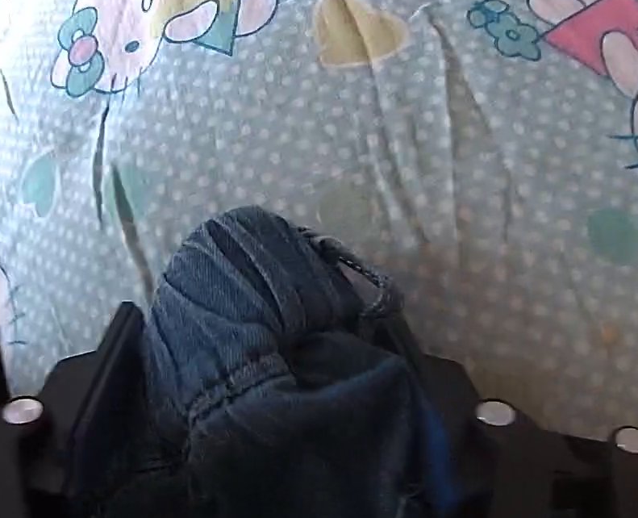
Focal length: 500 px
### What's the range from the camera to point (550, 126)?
0.134 m

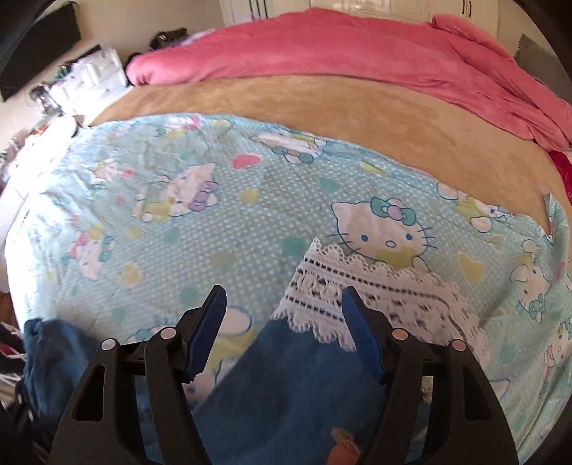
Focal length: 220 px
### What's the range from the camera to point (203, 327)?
0.080 m

